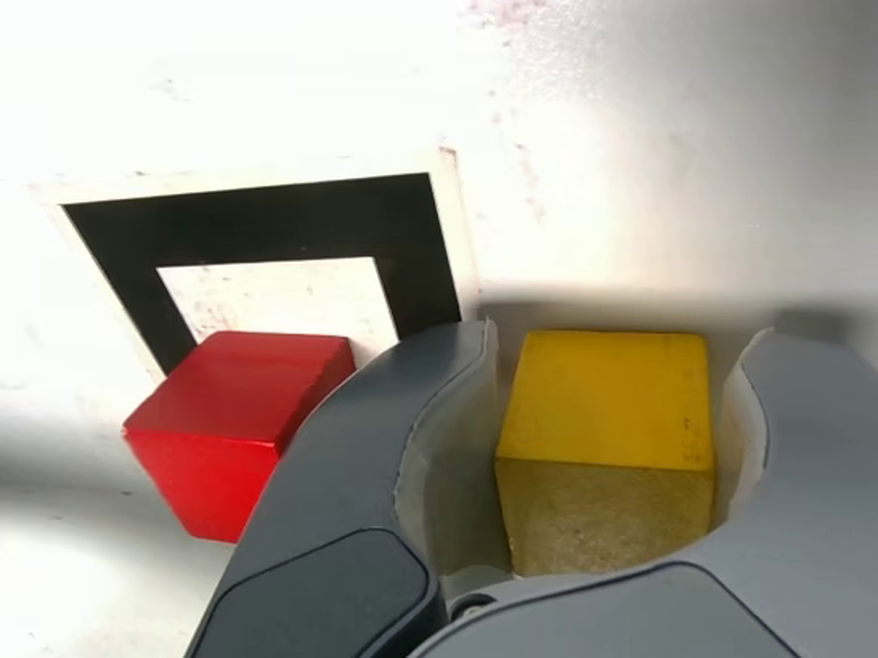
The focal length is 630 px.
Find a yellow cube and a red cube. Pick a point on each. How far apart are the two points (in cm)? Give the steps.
Yellow cube: pixel (605, 403), depth: about 12.2 cm
Red cube: pixel (239, 419), depth: about 13.9 cm
Gap in the image plane: about 7.8 cm
Depth gap = 13.9 - 12.2 = 1.7 cm
Straight-line distance = sqrt(gap in the image plane^2 + depth gap^2) = sqrt(7.8^2 + 1.7^2) = 8.0 cm
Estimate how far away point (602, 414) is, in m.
0.120
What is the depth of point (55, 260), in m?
0.166
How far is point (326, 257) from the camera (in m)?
0.147
